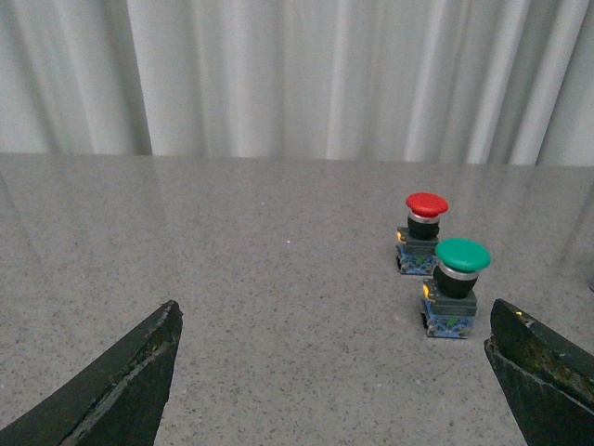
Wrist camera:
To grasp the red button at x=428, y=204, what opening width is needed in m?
0.036
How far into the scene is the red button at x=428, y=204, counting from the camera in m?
0.335
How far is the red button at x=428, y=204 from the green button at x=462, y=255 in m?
0.082
